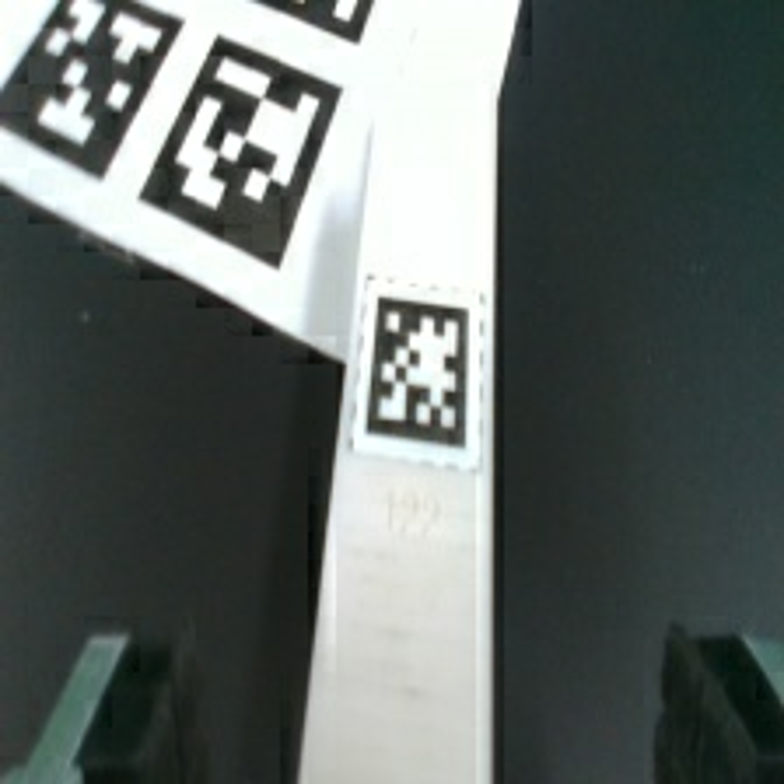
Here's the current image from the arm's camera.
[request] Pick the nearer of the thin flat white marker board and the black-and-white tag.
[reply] The black-and-white tag.
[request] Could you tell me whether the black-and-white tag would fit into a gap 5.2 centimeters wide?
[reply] Yes.
